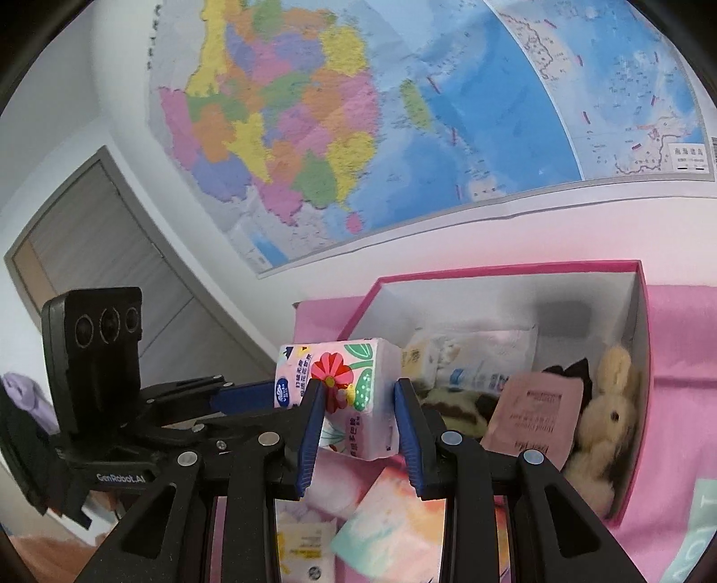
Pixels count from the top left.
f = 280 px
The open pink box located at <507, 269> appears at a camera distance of 21 cm.
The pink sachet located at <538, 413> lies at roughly 15 cm from the camera.
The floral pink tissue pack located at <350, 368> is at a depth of 12 cm.
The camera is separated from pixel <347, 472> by 19 cm.
